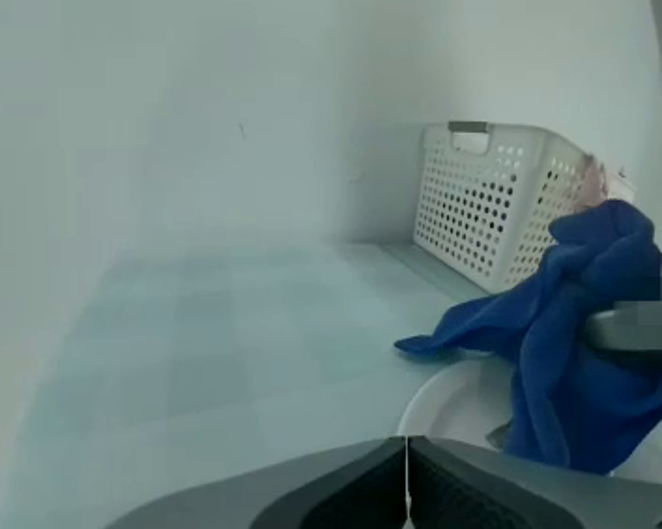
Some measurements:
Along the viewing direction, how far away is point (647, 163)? 64.9 centimetres
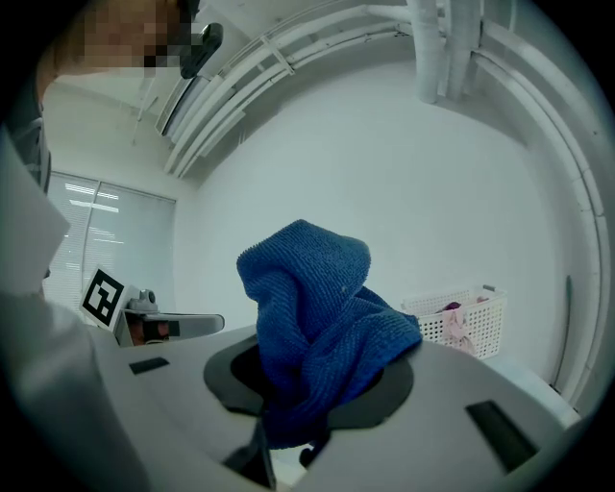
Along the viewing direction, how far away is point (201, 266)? 148.2 centimetres
